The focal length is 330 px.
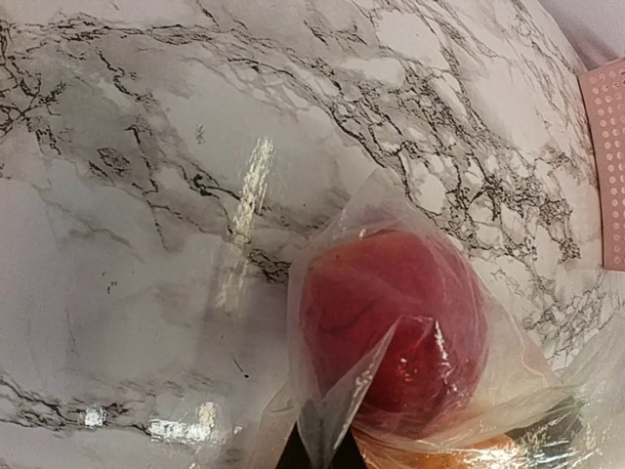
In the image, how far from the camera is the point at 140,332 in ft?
0.355

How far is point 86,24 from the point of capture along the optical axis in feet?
0.309

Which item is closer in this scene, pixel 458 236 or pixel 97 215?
pixel 97 215

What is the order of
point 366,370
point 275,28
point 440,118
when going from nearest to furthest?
point 366,370, point 275,28, point 440,118

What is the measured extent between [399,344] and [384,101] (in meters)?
0.123

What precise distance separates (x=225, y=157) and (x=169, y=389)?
0.310 feet

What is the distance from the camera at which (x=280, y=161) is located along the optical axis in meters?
0.134

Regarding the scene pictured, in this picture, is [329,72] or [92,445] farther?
[329,72]

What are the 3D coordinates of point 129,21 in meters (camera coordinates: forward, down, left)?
(0.103, -0.093, 0.080)

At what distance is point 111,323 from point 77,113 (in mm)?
81

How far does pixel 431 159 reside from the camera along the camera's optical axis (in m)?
0.173

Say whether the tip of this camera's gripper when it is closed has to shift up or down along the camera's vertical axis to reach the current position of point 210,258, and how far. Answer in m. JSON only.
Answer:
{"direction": "up", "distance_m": 0.046}

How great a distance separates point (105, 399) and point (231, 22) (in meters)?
0.167

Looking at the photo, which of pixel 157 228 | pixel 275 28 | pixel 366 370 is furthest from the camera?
pixel 275 28

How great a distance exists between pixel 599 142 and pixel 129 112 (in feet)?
1.608

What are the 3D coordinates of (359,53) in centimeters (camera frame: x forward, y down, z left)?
(15.3, -9.8, -2.2)

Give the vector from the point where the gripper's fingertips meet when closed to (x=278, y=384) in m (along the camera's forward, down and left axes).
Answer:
(0.040, 0.009, 0.018)

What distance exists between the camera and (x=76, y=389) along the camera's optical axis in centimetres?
9.5

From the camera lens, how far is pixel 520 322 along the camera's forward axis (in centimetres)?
21.9

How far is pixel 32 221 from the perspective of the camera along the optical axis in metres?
0.090

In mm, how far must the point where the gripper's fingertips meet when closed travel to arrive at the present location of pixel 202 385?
54

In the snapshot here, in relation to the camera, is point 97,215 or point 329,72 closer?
point 97,215

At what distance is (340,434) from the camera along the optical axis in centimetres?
7.0

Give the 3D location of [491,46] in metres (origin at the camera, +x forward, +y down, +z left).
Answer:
(0.212, -0.159, -0.142)

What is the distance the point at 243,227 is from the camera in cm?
12.7

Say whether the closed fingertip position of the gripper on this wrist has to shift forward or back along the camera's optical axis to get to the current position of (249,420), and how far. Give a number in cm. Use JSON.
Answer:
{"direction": "forward", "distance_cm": 3.3}

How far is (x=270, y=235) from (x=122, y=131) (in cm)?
7.3
